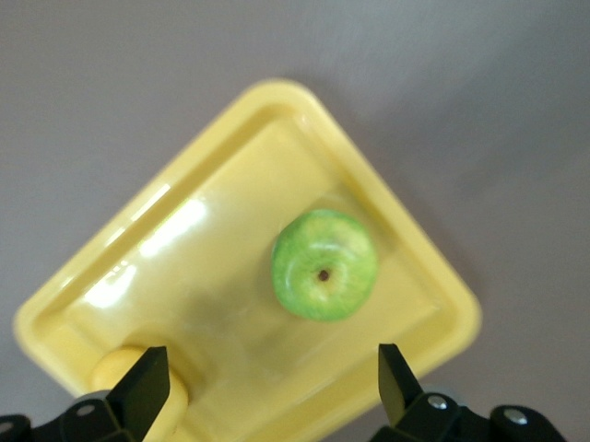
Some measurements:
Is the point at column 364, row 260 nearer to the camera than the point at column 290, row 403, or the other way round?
the point at column 364, row 260
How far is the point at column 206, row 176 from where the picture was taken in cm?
~28.7 cm
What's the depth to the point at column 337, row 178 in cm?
~28.8 cm
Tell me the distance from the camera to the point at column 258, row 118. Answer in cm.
~26.1 cm
